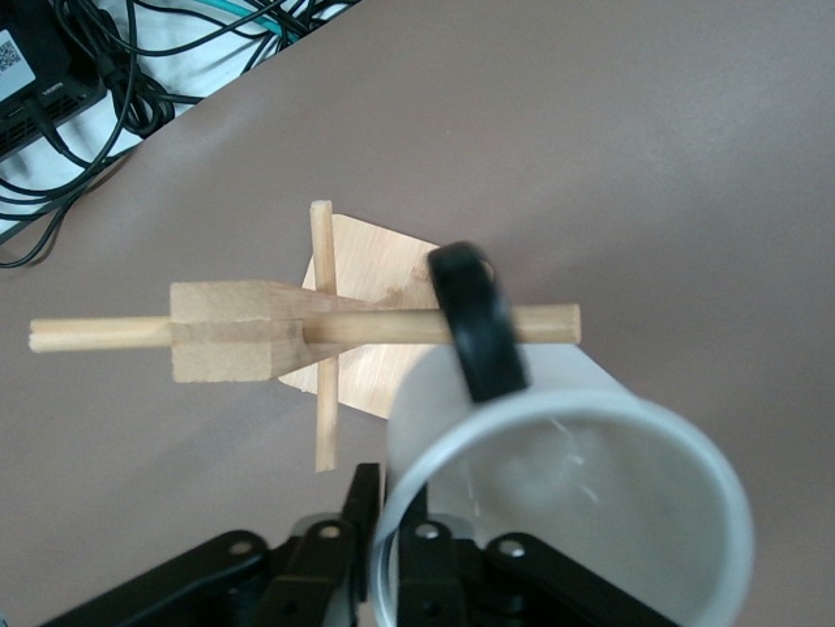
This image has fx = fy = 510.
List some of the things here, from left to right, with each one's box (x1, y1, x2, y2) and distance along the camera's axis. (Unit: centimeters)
1. black cable: [0, 189, 85, 269]; 48.0 cm
2. black cable: [0, 0, 138, 205]; 45.2 cm
3. black cable: [22, 97, 90, 169]; 46.3 cm

